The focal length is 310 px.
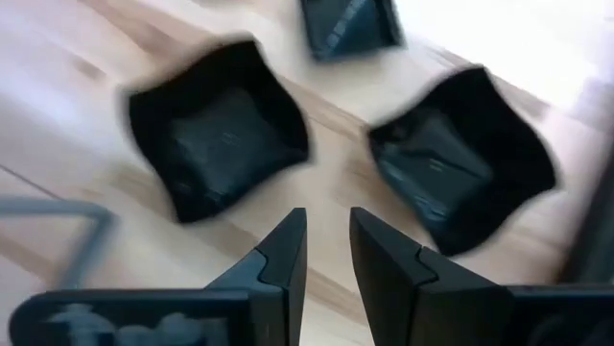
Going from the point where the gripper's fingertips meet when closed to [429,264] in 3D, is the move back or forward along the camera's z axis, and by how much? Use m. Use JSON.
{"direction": "back", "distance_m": 0.042}

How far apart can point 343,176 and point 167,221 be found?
0.378ft

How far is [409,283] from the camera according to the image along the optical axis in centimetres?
6.3

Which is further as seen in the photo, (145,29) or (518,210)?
(145,29)

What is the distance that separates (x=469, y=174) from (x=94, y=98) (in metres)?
0.25

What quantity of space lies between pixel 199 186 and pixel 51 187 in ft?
0.31

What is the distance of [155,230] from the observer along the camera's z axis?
19.4 centimetres

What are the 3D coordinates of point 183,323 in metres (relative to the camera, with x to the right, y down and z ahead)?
(-0.013, 0.016, 0.033)

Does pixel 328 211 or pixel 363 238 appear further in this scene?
pixel 328 211

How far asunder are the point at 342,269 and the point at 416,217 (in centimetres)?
5.7

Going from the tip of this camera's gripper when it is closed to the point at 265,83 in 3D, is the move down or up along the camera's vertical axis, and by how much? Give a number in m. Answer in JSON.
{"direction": "up", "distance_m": 0.074}

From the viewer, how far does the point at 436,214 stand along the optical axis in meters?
0.20

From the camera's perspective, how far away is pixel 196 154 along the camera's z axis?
0.660 ft

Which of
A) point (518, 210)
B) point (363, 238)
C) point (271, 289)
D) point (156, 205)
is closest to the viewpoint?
point (271, 289)

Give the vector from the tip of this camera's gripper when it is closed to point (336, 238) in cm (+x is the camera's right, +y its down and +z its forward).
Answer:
(0.9, 2.4, 8.7)

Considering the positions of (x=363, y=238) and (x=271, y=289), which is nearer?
(x=271, y=289)

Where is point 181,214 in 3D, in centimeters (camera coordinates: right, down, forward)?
(-7.2, 2.6, 18.3)

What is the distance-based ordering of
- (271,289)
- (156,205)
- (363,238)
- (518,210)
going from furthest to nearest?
(156,205) → (518,210) → (363,238) → (271,289)

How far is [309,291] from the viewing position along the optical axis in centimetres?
19.2

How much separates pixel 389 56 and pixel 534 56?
0.10m

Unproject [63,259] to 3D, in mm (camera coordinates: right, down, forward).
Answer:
(-149, 54, 190)

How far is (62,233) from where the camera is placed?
0.631ft

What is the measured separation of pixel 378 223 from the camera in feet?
0.30

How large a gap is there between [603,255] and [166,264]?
265 millimetres

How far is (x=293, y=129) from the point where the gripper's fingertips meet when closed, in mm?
95

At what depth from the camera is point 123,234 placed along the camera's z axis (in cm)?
19.3

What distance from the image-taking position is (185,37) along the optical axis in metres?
0.21
